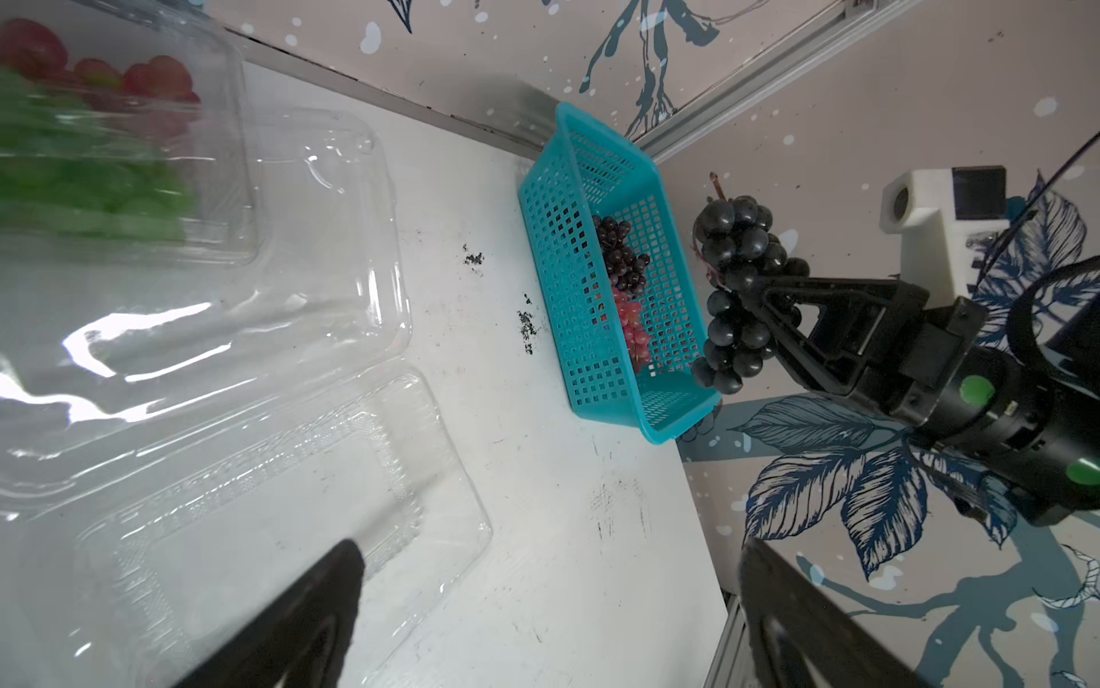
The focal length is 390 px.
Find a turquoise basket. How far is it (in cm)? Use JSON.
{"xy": [613, 393], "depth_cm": 39.8}
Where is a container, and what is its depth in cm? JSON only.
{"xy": [124, 161], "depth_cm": 17.1}
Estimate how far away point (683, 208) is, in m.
0.65
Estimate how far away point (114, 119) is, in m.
0.18
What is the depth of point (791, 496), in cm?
58.5
